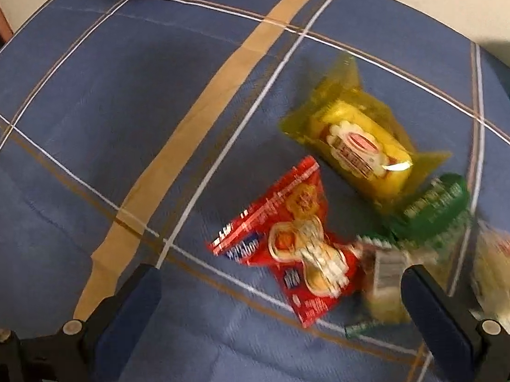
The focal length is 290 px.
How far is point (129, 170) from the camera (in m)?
0.188
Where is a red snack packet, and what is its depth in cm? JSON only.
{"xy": [279, 234], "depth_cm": 14.2}
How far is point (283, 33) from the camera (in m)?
0.248
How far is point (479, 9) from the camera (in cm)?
24.7
